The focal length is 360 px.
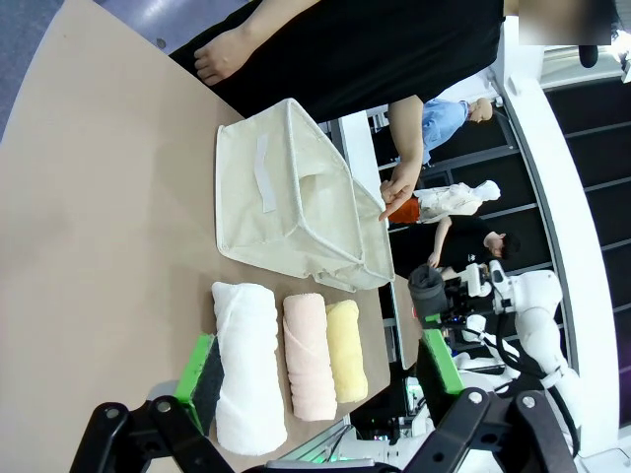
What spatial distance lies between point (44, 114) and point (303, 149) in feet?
1.46

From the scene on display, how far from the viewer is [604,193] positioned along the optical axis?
3110 millimetres

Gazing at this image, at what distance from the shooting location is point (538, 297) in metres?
0.72

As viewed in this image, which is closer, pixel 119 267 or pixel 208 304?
pixel 119 267

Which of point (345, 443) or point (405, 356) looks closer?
point (345, 443)

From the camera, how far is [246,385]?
14.79 inches

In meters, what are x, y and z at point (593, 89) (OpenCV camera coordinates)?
(3.650, -2.002, 3.315)

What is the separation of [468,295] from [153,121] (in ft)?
2.34

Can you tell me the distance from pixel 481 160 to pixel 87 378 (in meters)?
4.50

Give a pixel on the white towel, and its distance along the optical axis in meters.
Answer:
(247, 366), 0.388 meters

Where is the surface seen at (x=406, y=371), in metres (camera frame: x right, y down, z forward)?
(0.545, 0.760, 1.952)

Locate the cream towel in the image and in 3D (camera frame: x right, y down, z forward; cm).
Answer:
(308, 356), at (-0.9, 18.2, 55.2)

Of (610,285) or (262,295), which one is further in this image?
(610,285)

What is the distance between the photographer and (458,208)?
328.2 cm

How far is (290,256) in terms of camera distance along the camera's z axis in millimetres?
558

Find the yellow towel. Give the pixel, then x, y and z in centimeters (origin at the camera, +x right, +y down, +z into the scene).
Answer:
[345,349], at (6.4, 21.5, 69.5)

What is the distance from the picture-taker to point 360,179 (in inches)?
55.80

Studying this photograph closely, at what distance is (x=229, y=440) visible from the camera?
0.35 m

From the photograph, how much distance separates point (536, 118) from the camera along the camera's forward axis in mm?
3578

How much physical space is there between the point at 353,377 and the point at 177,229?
1.509 feet
